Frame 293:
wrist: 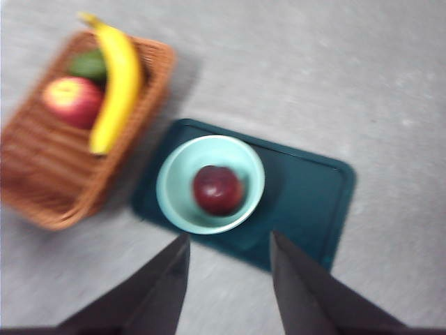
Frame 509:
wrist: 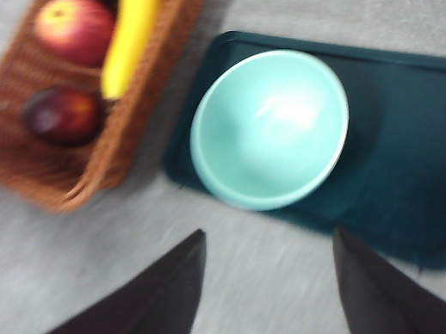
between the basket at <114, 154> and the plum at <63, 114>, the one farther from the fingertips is the plum.
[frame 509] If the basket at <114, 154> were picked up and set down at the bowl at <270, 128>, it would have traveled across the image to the right.
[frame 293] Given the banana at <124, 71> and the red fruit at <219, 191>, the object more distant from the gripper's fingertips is the banana.
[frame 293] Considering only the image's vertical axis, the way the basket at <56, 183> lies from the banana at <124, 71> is down.
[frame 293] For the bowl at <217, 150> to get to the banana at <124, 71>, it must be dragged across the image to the left.
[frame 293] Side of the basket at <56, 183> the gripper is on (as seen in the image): right
